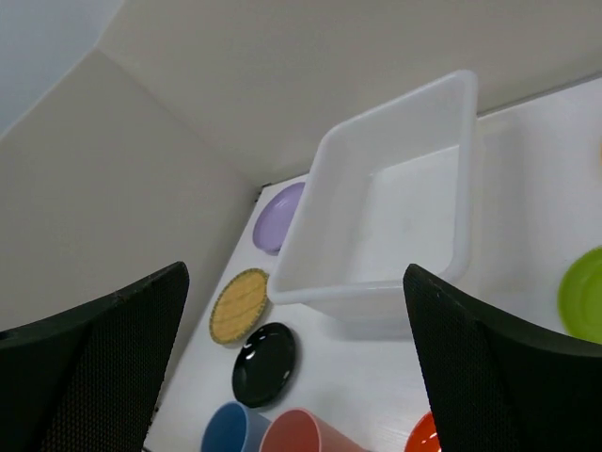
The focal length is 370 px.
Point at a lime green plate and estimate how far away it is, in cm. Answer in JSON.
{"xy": [579, 292], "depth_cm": 39.2}
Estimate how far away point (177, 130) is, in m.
1.00
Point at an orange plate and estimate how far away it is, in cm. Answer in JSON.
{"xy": [419, 435], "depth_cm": 41.0}
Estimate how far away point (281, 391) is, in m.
0.60
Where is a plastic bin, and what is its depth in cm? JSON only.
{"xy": [386, 204], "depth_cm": 69.2}
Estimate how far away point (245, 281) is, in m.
0.84
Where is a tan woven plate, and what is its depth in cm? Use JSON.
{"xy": [241, 303], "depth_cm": 81.5}
